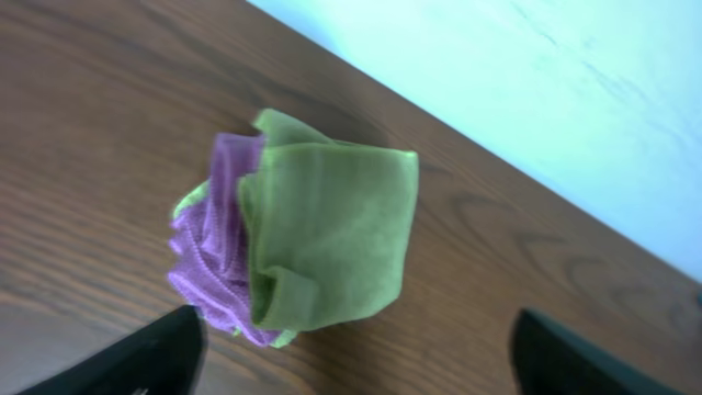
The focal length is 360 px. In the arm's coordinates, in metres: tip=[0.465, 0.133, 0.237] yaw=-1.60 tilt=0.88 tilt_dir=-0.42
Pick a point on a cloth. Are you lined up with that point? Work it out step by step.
Cloth: pixel (327, 196)
Spot straight below the gripper: (256, 321)
Gap right in the picture: about 0.039 m
Gap up in the picture: about 0.081 m
Picture right, in the arm's axes = (cos(yaw), sin(yaw)) = (cos(-1.60), sin(-1.60)) = (-0.029, -1.000)
Picture up, in the arm's axes = (-sin(yaw), cos(yaw)) = (1.000, -0.029)
Move = gap right * picture right + gap up * picture up = 0.039 * (-0.029, -1.000) + 0.081 * (1.000, -0.029) = (0.080, -0.041) m
New position = tip + move = (0.465, 0.133) + (0.080, -0.041) = (0.545, 0.092) m
Length of the move = sqrt(0.080^2 + (-0.041)^2) = 0.090 m
Lined up (within 0.02 m)? 0.090 >= 0.02, so no
